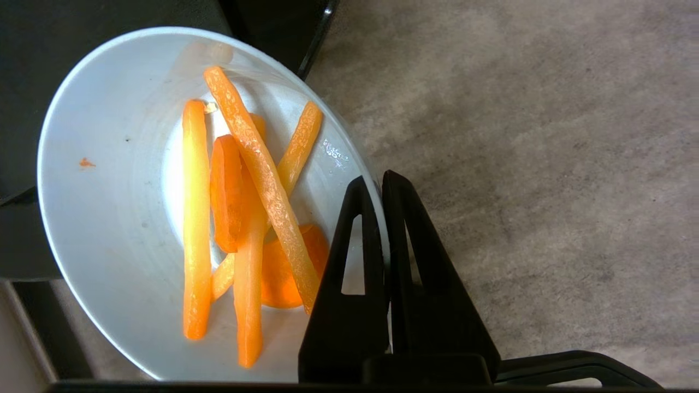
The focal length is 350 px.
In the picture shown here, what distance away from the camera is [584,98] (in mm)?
638

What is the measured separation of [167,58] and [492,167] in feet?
2.194

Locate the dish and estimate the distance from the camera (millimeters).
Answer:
(114, 230), 138 millimeters

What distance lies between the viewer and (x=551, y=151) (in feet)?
2.174

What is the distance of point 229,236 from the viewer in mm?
113

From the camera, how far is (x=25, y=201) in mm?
382

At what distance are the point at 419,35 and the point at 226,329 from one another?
0.683 metres

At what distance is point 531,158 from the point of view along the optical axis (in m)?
0.671

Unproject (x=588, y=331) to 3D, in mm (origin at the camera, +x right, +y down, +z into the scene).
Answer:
(482, 270, 702)

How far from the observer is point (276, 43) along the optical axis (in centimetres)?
29.3

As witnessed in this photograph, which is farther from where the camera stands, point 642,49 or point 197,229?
point 642,49

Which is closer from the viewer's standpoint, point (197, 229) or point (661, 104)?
point (197, 229)

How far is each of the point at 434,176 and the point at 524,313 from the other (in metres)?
0.341

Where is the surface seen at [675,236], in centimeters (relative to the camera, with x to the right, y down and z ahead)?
(60.3, 7.1, 64.3)

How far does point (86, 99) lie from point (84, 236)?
50 millimetres

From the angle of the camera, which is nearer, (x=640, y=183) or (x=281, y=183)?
(x=281, y=183)

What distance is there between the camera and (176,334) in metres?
0.135

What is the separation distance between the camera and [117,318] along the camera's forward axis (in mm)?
129
